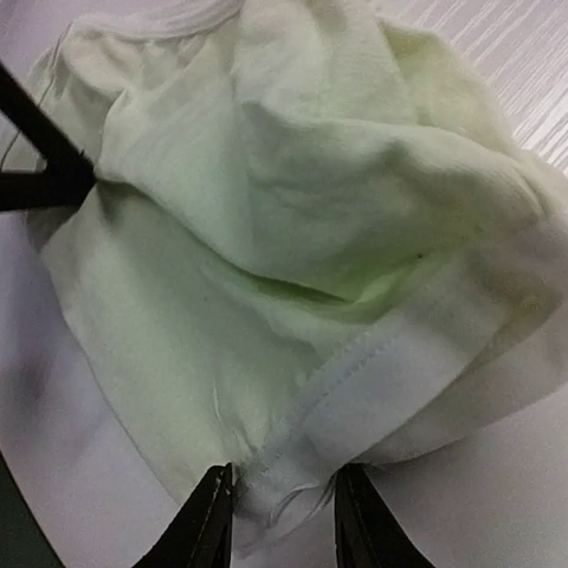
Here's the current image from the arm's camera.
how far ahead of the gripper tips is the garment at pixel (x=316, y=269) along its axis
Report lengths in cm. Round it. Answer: 2
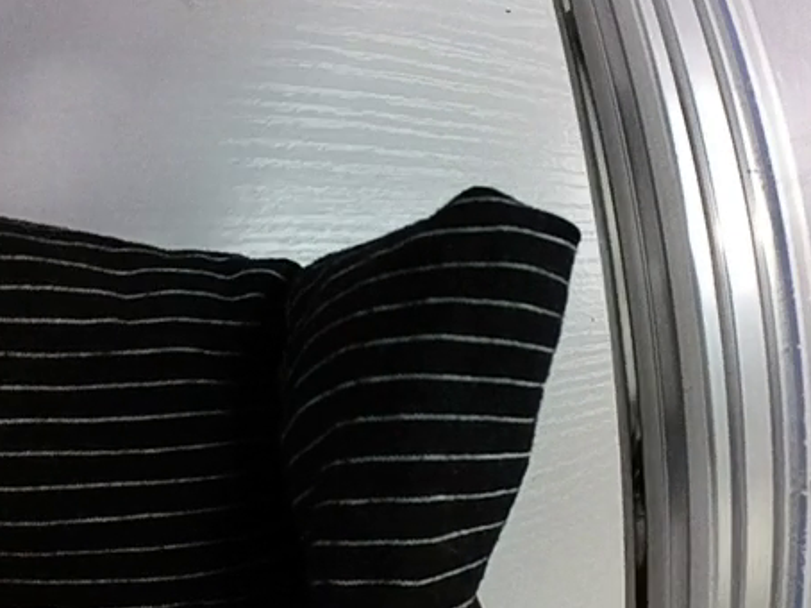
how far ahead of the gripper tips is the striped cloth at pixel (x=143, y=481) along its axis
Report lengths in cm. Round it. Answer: 1
